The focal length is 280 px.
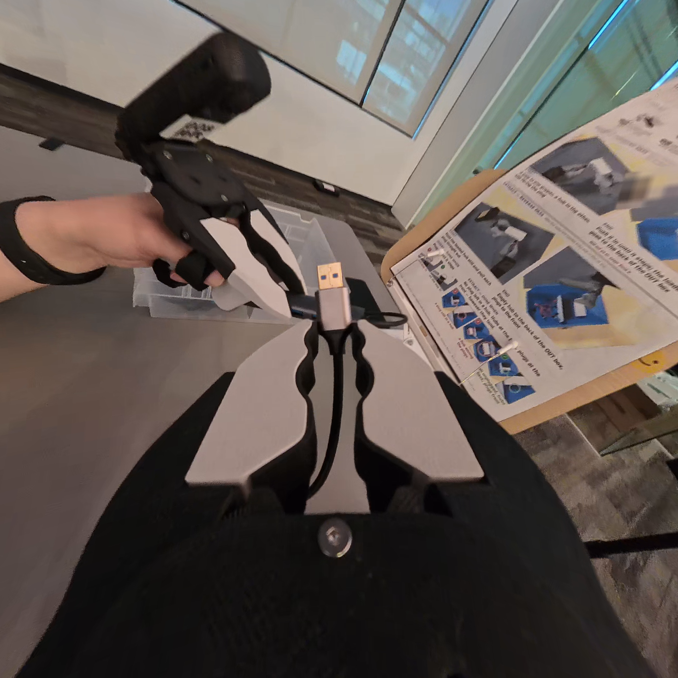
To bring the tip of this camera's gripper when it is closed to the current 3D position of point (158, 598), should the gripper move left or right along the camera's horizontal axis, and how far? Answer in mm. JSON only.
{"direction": "left", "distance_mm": 26}

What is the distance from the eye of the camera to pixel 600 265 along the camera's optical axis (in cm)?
31.4

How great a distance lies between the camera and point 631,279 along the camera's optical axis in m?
0.29

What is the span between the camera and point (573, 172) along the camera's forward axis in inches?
14.14

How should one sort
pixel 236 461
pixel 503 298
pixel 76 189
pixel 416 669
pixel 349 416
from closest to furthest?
pixel 416 669 → pixel 236 461 → pixel 503 298 → pixel 349 416 → pixel 76 189

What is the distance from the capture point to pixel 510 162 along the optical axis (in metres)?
3.76

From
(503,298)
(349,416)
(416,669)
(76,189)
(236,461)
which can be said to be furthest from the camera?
(76,189)

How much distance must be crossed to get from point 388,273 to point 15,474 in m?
0.50

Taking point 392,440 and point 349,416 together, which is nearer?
point 392,440

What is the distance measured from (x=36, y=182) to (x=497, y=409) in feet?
2.48

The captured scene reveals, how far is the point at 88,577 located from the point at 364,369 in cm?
7.8

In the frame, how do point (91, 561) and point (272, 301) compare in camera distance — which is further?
point (272, 301)

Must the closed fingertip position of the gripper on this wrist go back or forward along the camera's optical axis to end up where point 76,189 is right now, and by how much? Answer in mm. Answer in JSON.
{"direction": "forward", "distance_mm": 333}

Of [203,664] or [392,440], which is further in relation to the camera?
[392,440]

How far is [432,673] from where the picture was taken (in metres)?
0.04

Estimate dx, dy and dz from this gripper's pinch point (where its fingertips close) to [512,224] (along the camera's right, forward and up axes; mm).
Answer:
(234, 235, 147)

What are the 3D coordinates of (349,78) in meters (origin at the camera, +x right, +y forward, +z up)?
(0.087, 2.460, 2.255)

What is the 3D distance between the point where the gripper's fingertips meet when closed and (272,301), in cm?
9.2

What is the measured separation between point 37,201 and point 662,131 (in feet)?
2.11

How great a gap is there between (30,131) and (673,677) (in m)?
4.08

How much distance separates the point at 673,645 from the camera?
1.32 meters

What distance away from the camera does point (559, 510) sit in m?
0.06

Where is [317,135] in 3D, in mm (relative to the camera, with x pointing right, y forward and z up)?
(-204, 2666, 1908)

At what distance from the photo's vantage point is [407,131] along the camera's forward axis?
2977 millimetres

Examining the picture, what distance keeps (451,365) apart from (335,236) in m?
0.55

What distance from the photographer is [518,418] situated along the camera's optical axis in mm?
327

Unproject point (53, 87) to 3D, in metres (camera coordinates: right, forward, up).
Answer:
(-1.939, 1.931, 1.711)
